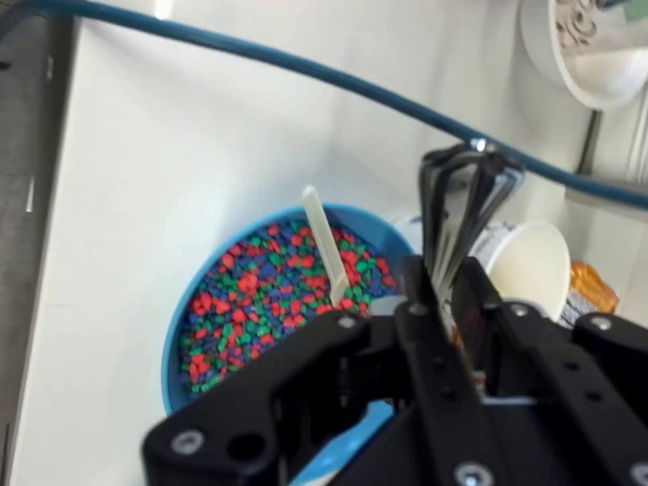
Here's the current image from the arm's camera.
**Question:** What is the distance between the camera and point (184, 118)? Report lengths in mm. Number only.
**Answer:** 294

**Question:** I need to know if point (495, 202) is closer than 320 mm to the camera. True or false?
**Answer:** True.

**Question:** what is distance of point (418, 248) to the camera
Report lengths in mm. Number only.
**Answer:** 340

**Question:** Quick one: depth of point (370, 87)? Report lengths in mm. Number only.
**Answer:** 267

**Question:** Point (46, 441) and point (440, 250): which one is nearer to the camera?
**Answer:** point (440, 250)

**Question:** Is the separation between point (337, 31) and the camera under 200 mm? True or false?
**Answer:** False.

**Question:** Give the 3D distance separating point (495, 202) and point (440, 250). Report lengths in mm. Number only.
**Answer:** 21

